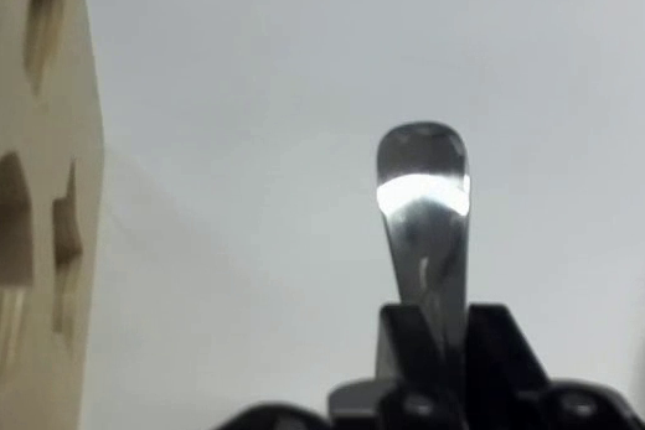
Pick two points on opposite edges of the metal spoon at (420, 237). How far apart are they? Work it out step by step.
Actual size ≈ 1.6 cm
Opposite edges: (387, 237), (467, 237)
Size in the image = 467 - 387 = 80 px
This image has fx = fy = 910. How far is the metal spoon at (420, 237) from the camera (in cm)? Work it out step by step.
Distance from the camera = focal length × actual size / size in the image = 910 × 1.6 / 80 = 18.2 cm
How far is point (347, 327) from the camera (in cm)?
25.8
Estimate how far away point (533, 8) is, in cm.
32.9
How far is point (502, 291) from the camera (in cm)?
26.8
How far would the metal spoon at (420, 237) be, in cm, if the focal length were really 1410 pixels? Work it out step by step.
Distance from the camera = focal length × actual size / size in the image = 1410 × 1.6 / 80 = 28.2 cm
